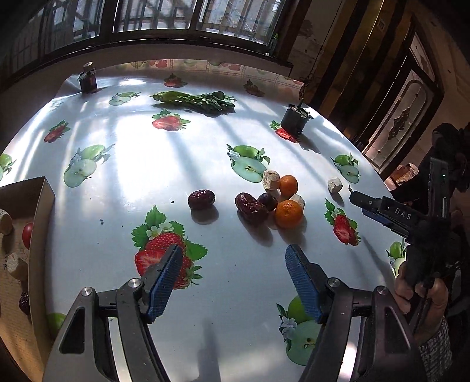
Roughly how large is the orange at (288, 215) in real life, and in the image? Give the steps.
Actual span ~ 3.4 cm
Edge pixels: (288, 199), (288, 228)
Span in the image = 228 - 199 = 29 px
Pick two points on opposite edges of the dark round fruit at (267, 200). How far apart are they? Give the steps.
Actual span ~ 2.4 cm
Edge pixels: (261, 194), (275, 208)
Span in the image = sqrt((275 - 261)**2 + (208 - 194)**2) = 20 px
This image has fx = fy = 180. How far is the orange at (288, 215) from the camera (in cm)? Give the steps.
Distance from the camera = focal length * actual span / span in the image = 180 * 3.4 / 29 = 21.1 cm
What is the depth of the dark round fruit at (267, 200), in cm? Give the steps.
Distance from the camera = focal length * actual span / span in the image = 180 * 2.4 / 20 = 21.6 cm
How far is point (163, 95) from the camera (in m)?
0.330
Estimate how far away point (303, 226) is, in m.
0.231
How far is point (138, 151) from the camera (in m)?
0.237
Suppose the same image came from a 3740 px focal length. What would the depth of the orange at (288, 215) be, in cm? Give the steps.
Distance from the camera = focal length * actual span / span in the image = 3740 * 3.4 / 29 = 438.5 cm
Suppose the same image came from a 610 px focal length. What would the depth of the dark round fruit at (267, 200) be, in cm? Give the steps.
Distance from the camera = focal length * actual span / span in the image = 610 * 2.4 / 20 = 73.2 cm
